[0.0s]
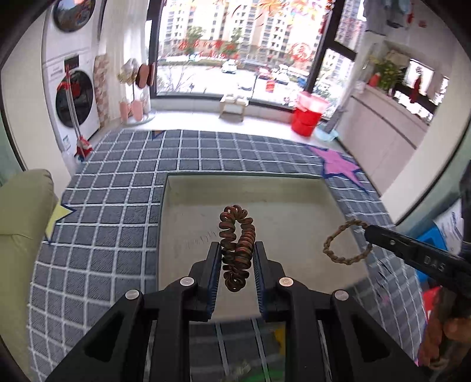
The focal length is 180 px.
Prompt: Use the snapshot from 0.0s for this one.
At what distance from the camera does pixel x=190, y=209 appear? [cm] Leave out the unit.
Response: 26.7

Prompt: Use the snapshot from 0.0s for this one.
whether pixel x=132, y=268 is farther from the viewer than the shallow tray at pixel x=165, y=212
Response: Nope.

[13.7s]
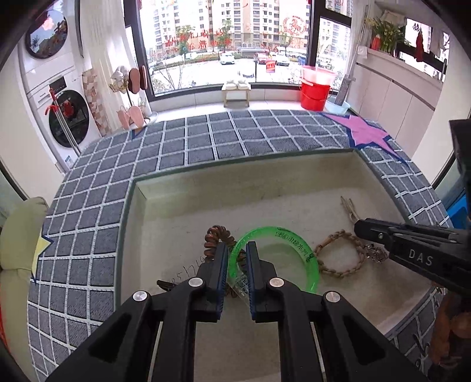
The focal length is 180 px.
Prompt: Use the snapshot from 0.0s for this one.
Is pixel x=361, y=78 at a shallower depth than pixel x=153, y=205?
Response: Nope.

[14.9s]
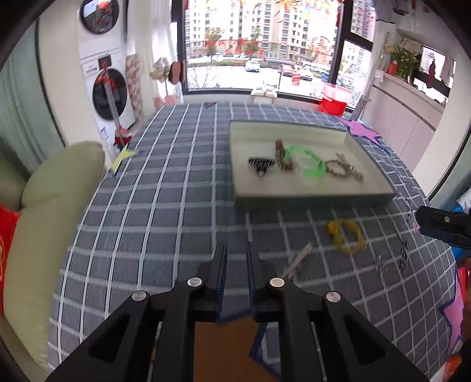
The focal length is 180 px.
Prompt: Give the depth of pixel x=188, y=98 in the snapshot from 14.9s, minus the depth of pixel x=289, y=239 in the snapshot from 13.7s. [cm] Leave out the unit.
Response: 169.4

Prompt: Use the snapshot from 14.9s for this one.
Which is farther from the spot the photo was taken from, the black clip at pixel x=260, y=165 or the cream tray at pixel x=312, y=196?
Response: black clip

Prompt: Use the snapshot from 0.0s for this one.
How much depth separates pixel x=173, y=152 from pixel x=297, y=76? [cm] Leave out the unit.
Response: 123.9

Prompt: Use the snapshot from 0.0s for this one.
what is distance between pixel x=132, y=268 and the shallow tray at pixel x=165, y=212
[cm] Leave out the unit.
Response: 9.2

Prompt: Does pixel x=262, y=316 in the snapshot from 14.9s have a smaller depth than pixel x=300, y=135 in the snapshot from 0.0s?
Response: Yep.

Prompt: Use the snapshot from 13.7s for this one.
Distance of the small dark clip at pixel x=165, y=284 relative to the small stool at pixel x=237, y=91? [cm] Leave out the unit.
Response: 177.6

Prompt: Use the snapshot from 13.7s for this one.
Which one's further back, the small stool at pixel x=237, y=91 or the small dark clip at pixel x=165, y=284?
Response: small stool

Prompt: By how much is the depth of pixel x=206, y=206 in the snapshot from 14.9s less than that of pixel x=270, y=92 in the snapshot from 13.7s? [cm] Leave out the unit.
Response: 141.1

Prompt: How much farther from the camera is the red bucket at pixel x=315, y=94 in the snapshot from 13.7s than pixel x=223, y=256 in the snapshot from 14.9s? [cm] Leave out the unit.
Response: 131.0

